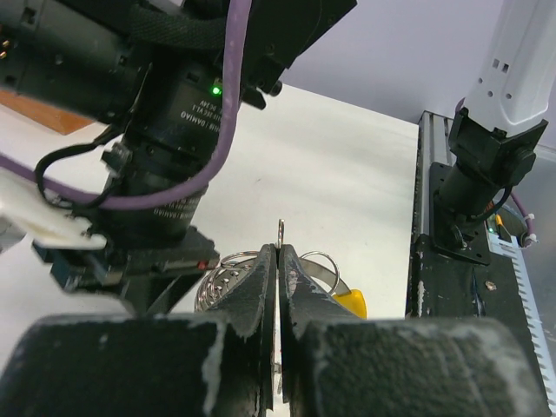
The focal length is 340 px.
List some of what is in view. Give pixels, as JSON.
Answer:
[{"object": "yellow sleeve", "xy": [349, 302]}, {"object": "keyring", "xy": [323, 261]}]

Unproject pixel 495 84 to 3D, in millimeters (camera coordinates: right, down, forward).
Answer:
(215, -125, 340)

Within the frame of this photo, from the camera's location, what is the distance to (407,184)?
49.9cm

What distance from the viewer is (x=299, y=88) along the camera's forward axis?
28.96 inches

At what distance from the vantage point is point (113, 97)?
0.16 meters

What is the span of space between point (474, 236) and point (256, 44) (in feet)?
1.24

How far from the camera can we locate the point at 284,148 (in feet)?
1.69

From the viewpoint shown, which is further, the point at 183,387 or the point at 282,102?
the point at 282,102

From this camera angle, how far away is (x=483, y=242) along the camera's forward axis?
41.5cm

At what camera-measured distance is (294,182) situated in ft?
1.50

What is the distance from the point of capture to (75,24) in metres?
0.14

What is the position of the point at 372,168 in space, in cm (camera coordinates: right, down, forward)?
(13.5, -5.9, 51.4)

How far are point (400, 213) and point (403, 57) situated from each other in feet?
1.19

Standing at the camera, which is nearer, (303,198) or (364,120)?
(303,198)

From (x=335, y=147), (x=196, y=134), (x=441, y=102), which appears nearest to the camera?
(x=196, y=134)

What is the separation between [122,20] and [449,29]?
0.63m

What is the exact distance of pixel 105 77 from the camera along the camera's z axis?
0.15 metres

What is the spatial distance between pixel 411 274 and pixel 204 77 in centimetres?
31.1
